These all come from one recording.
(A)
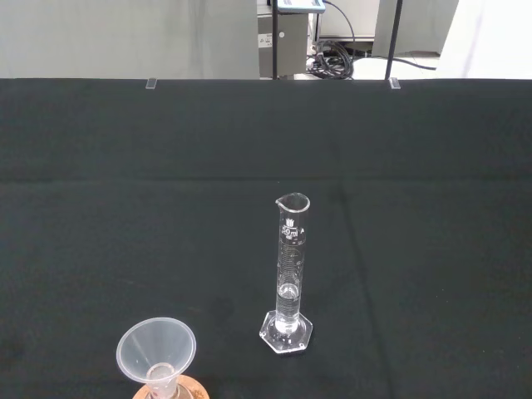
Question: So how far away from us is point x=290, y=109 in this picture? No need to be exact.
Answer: 38 in.

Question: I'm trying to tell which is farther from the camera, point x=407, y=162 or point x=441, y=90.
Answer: Point x=441, y=90.

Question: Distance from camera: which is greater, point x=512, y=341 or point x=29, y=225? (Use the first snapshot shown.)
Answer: Point x=29, y=225.

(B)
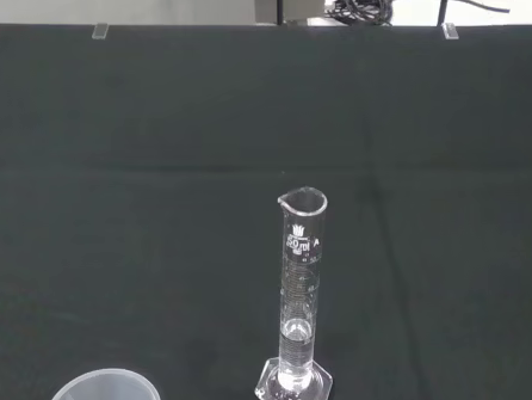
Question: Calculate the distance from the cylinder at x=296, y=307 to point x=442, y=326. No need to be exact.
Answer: 7 in.

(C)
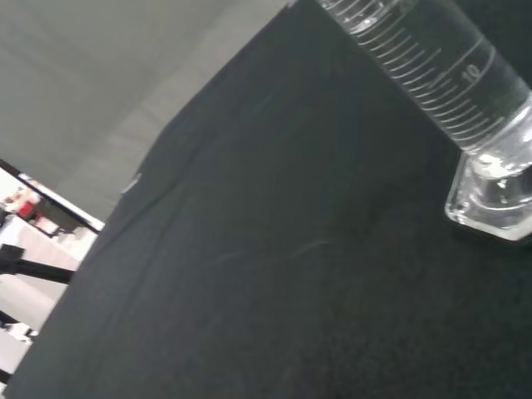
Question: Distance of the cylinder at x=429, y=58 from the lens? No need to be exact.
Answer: 7 in.

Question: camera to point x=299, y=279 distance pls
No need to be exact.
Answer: 11 in.

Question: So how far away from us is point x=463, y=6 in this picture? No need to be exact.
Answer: 13 in.

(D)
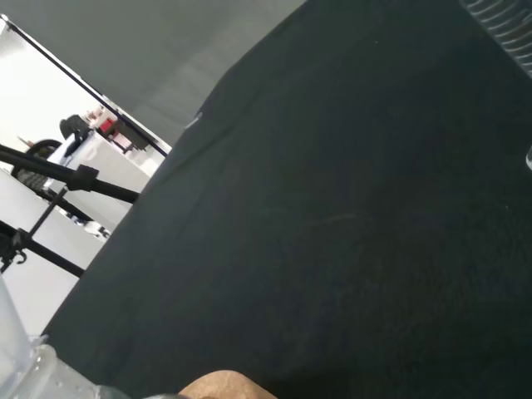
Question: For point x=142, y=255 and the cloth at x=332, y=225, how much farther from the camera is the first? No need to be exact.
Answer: 9 in.

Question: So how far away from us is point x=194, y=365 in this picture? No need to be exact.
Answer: 11 in.

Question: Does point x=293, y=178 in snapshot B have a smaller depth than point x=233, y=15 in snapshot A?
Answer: Yes.

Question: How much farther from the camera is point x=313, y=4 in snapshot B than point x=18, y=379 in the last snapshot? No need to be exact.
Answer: 88 in.

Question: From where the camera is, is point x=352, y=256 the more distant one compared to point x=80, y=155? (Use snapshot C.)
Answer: No.

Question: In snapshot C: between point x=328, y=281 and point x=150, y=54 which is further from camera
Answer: Point x=150, y=54.

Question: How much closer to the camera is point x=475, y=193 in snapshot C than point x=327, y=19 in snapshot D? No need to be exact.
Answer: 16 in.

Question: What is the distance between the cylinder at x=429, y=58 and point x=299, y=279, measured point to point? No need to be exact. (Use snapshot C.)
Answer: 5 in.

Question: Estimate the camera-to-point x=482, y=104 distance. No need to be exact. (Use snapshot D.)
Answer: 9 in.

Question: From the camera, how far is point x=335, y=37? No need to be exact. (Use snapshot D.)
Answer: 21 in.

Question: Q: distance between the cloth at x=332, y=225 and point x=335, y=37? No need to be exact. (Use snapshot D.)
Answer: 12 in.

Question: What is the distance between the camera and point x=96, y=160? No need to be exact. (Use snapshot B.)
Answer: 32 in.

